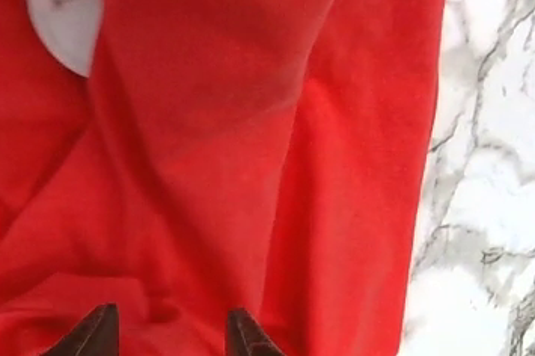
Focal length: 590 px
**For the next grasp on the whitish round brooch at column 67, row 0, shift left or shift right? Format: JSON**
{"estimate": "left"}

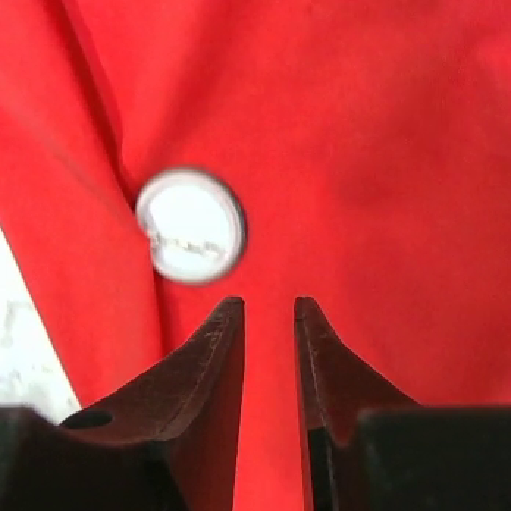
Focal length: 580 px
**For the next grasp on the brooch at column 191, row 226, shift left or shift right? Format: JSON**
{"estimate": "left"}

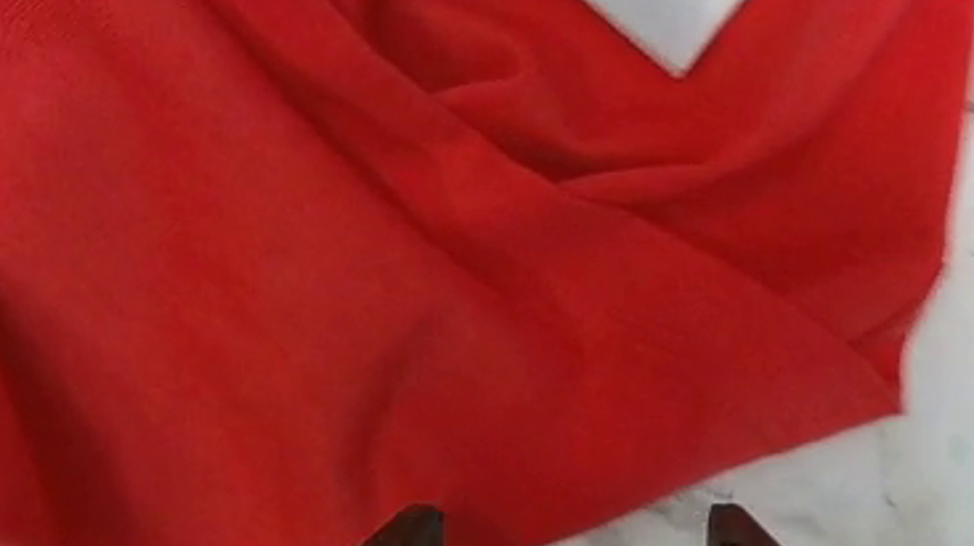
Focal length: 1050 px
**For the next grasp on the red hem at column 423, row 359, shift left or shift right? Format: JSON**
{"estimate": "left"}

